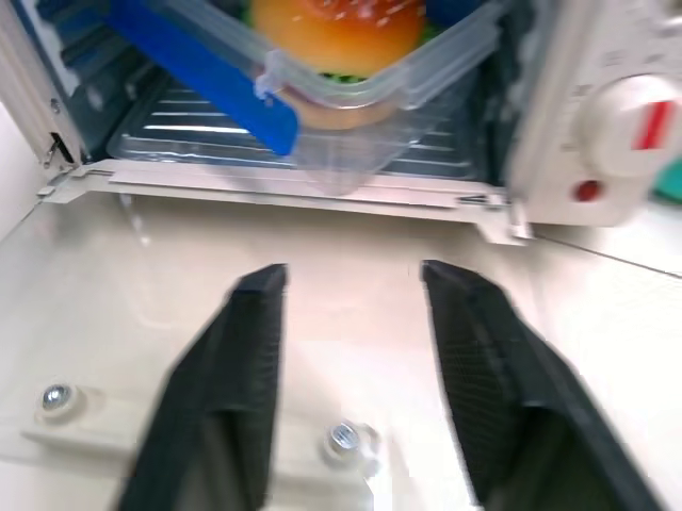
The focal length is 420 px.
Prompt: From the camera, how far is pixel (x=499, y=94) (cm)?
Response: 22.2

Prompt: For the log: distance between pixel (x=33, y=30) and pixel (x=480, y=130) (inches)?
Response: 9.6

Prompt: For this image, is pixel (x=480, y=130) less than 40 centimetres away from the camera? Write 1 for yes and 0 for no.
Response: 1

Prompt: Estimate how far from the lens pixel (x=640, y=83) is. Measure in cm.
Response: 16.5

